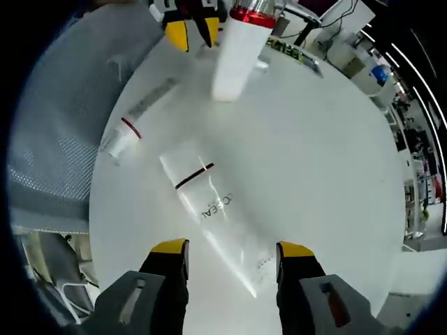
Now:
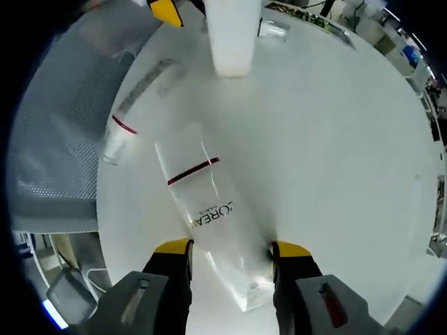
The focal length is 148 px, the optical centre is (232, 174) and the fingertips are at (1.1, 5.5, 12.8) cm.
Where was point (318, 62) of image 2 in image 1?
[292, 89]
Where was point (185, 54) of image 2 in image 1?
[183, 75]
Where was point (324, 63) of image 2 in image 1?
[297, 89]
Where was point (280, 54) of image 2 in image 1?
[262, 82]
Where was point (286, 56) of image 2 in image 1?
[268, 82]
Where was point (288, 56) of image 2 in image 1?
[270, 83]
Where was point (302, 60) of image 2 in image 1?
[280, 87]
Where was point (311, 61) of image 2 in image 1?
[287, 87]
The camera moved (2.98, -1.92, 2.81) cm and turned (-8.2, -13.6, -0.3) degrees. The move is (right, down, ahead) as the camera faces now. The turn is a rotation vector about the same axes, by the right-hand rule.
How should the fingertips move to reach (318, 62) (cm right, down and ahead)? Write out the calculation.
In image 1: (292, 89)
Lens distortion: too large to triangulate
Estimated depth ≈ 13.3 cm
Right of the camera ≈ 11.7 cm
Down from the camera ≈ -15.5 cm
From the fingertips = (right, down, depth) − fingertips = (11.7, -15.5, 13.3) − (1.1, 5.5, 12.8) = (10.6, -21.0, 0.5) cm
Between the fingers? no
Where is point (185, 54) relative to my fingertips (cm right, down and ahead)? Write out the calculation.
In image 1: (183, 75)
Lens distortion: too large to triangulate
Estimated depth ≈ 13.3 cm
Right of the camera ≈ -6.0 cm
Down from the camera ≈ -15.1 cm
From the fingertips = (right, down, depth) − fingertips = (-6.0, -15.1, 13.3) − (1.1, 5.5, 12.8) = (-7.1, -20.6, 0.5) cm
Between the fingers? no
